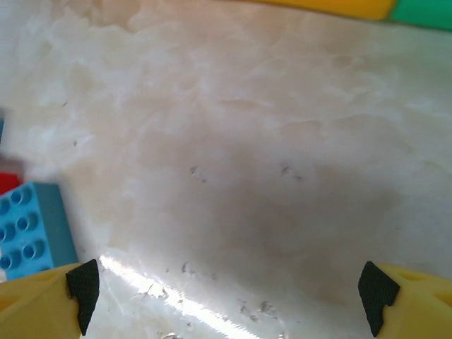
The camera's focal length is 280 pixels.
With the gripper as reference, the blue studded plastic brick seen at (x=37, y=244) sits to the left.
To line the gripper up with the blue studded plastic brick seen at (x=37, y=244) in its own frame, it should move 105 mm to the left and 29 mm down.
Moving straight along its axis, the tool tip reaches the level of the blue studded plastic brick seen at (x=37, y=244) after 51 mm.
